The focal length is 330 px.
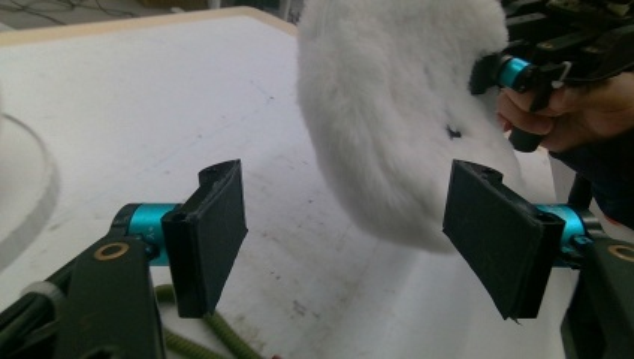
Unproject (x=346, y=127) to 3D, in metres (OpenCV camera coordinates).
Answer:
(0.012, -0.022, 0.137)

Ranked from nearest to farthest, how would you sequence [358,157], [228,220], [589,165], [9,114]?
[228,220] < [358,157] < [9,114] < [589,165]

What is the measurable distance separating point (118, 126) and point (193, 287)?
218mm

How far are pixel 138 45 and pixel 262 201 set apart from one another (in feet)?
0.834

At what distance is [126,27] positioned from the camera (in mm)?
373

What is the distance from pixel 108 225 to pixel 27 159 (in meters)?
0.060

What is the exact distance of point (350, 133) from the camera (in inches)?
5.41

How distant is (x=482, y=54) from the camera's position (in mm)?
174

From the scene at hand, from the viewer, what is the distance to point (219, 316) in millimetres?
158

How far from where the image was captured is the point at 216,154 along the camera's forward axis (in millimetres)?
249

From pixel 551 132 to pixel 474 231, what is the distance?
22.7cm

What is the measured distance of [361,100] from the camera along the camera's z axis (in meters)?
0.140

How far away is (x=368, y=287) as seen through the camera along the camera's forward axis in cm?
19.6

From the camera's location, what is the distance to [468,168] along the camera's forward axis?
0.096 metres

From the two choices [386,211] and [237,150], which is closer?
[386,211]

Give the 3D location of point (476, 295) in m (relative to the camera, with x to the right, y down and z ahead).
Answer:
(0.105, 0.077, 0.214)

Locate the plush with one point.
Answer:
[389, 112]

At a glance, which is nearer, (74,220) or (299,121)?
(74,220)
